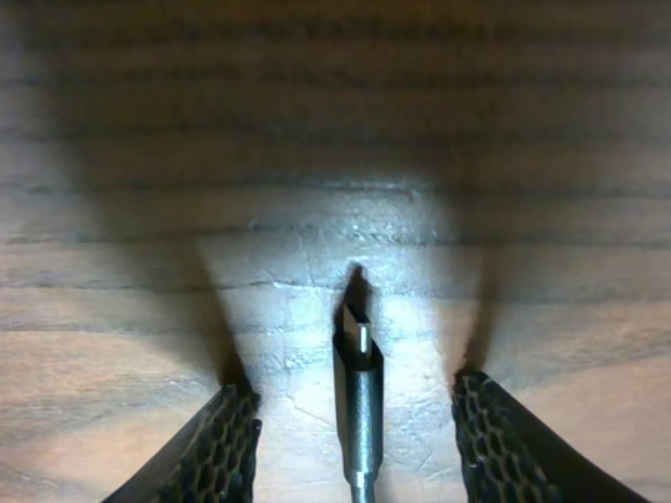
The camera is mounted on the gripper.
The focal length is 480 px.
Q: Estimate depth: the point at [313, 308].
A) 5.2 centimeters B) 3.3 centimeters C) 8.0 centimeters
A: C
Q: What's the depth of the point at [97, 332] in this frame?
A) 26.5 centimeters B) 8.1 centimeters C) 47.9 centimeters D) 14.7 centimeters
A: B
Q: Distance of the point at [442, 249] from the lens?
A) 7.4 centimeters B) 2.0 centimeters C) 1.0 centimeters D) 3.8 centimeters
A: A
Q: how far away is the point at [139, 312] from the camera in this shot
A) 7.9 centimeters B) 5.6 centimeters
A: A
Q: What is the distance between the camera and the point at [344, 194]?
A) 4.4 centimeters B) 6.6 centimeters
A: B
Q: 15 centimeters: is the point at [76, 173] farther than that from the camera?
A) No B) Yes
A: A
